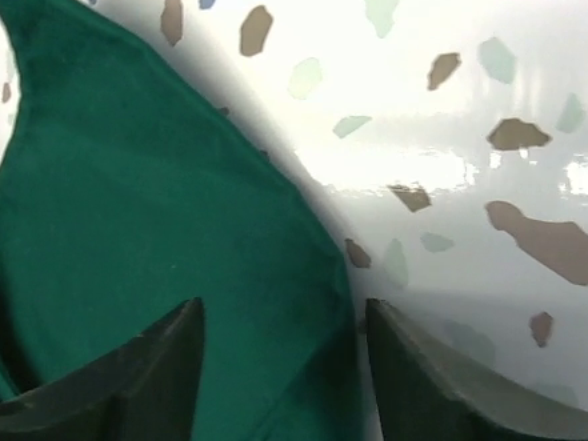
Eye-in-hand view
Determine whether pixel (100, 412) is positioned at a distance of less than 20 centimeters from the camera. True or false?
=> True.
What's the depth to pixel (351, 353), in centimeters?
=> 15.3
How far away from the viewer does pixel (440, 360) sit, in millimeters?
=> 97
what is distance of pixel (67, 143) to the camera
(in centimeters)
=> 22.8
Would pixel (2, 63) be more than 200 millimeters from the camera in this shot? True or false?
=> True.
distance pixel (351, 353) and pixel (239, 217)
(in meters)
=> 0.056
